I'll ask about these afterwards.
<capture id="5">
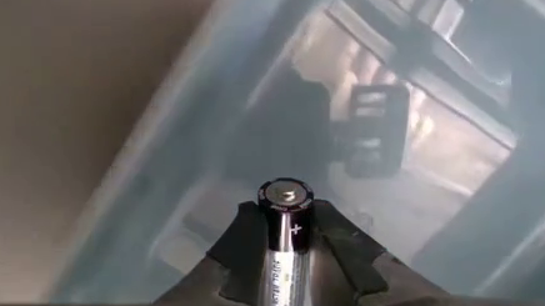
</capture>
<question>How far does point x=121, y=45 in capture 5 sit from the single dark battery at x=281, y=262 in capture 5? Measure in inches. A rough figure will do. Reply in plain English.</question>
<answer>The distance from the single dark battery at x=281, y=262 in capture 5 to point x=121, y=45 in capture 5 is 3 inches.</answer>
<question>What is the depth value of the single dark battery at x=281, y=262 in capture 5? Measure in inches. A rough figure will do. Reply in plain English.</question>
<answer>Along the camera's viewing axis, the single dark battery at x=281, y=262 in capture 5 is 4 inches out.</answer>
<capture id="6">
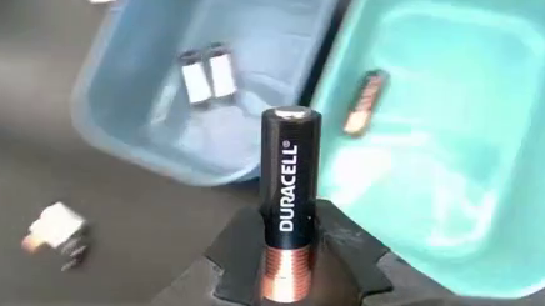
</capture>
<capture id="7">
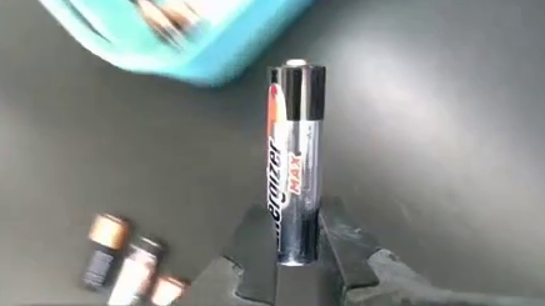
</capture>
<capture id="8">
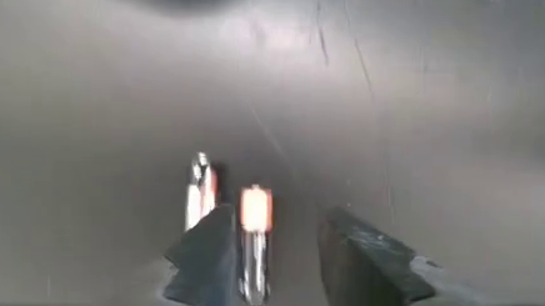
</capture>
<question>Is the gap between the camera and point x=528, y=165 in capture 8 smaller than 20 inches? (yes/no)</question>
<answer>yes</answer>
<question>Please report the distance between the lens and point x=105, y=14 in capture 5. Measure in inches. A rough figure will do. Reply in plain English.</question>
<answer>Relative to the camera, point x=105, y=14 in capture 5 sits at a depth of 4 inches.</answer>
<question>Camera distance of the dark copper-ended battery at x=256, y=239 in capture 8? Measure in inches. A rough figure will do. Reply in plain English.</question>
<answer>The z-distance from the camera to the dark copper-ended battery at x=256, y=239 in capture 8 is 7 inches.</answer>
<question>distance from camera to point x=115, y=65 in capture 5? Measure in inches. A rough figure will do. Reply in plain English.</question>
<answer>The depth at point x=115, y=65 in capture 5 is 4 inches.</answer>
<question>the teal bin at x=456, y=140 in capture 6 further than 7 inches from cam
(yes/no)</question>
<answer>yes</answer>
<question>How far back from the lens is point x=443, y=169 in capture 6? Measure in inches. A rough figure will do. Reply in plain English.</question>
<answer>The estimated depth of point x=443, y=169 in capture 6 from the camera is 11 inches.</answer>
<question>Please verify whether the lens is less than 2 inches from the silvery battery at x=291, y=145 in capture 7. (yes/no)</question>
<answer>no</answer>
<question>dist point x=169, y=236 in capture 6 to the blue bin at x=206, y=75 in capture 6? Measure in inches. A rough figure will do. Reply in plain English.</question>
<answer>The straight-line distance between point x=169, y=236 in capture 6 and the blue bin at x=206, y=75 in capture 6 is 5 inches.</answer>
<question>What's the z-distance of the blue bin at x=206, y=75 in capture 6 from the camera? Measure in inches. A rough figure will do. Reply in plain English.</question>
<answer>The blue bin at x=206, y=75 in capture 6 is at a depth of 14 inches.</answer>
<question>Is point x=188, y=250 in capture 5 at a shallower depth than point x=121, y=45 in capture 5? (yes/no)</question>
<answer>no</answer>
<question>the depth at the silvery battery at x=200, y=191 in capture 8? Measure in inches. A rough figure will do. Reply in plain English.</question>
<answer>The distance from the camera to the silvery battery at x=200, y=191 in capture 8 comes out to 7 inches.</answer>
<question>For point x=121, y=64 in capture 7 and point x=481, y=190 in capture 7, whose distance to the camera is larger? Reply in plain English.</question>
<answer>Comparing how far point x=121, y=64 in capture 7 and point x=481, y=190 in capture 7 are from the camera, the farther is point x=481, y=190 in capture 7.</answer>
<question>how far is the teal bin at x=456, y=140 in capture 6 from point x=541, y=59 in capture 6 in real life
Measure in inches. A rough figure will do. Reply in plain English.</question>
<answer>A straight line from point x=541, y=59 in capture 6 to the teal bin at x=456, y=140 in capture 6 would be 3 inches long.</answer>
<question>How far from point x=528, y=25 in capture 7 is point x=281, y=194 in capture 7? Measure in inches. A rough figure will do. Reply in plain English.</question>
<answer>The real-world distance between point x=281, y=194 in capture 7 and point x=528, y=25 in capture 7 is approximately 7 inches.</answer>
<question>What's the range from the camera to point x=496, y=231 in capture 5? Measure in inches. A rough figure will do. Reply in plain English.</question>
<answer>The range from the camera to point x=496, y=231 in capture 5 is 5 inches.</answer>
